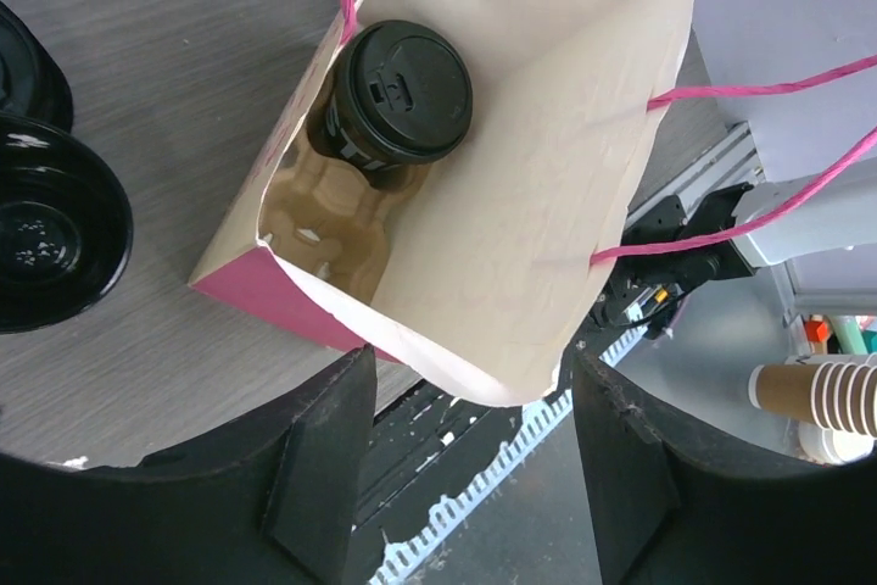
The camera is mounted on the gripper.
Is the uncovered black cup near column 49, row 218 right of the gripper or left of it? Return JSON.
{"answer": "left"}

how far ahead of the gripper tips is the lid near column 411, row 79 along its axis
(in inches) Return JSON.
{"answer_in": 8.9}

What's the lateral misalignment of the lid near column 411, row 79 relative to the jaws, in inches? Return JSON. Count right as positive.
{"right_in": -1.6}

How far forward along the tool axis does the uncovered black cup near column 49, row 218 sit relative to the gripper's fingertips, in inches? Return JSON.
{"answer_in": 5.3}

